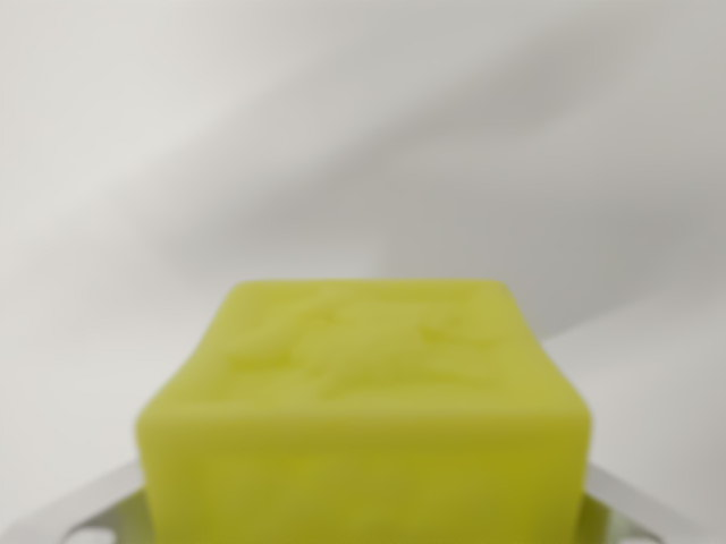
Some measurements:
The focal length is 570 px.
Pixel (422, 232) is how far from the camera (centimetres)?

17.1 centimetres.

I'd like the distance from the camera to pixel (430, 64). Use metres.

0.158 metres.

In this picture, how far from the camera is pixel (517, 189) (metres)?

0.167 metres.

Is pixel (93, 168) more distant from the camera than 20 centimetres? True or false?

False.

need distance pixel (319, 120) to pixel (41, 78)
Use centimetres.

7.7 centimetres.

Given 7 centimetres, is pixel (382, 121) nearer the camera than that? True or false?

False.

